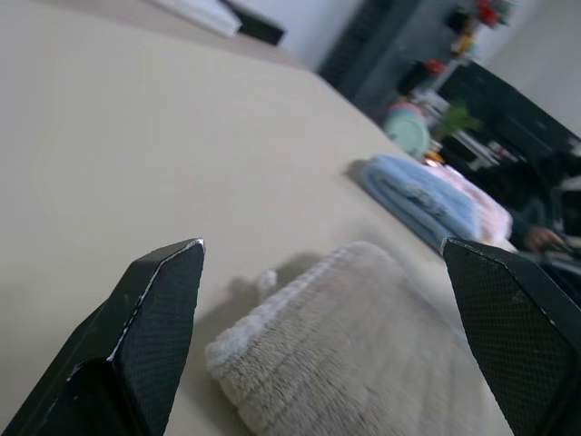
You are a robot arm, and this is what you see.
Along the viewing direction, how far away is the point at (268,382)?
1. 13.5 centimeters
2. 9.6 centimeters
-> 1
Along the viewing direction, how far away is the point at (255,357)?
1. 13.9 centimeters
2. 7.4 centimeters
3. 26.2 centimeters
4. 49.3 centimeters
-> 1
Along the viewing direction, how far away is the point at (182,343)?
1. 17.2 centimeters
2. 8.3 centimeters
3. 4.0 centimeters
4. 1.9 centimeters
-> 2
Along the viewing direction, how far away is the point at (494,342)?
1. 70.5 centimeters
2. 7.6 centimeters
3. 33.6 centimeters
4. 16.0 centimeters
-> 2
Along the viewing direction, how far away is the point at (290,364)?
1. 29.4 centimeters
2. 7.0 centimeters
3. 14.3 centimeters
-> 3
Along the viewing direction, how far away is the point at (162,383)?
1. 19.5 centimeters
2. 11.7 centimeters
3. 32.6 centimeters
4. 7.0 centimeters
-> 4
